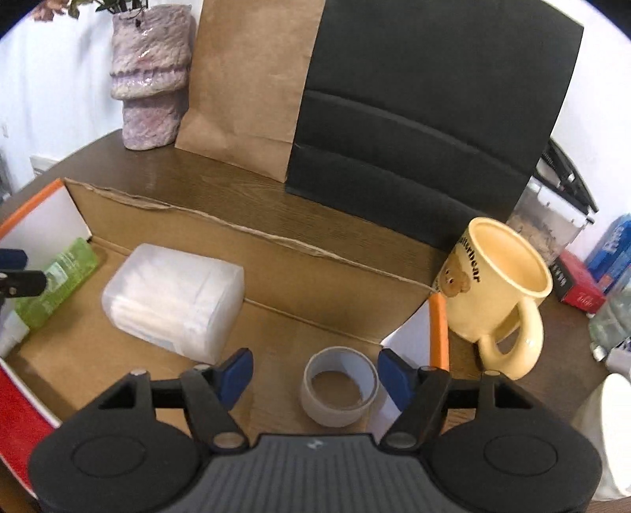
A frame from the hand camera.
Depth estimate for point (x=319, y=221), please. (Unit: millimeters) Reply in plain English.
Maybe 315mm.

Can you measure point (x=247, y=412) to the tape roll @ (x=340, y=385)? (Unit: millimeters) Reply in plain English.
Somewhere around 64mm.

If you measured straight from point (x=352, y=265) to the yellow mug @ (x=501, y=292) with a ruler, what would you get? (Unit: millimeters) Reply in plain English.
Estimated: 121mm.

Calculate the distance from point (x=201, y=413) to point (x=453, y=179). (Unit: millimeters) Reply in plain English.
297mm or so.

Is the gap between the camera and the tape roll @ (x=340, y=385) smaller than 90mm? (Y/N)
N

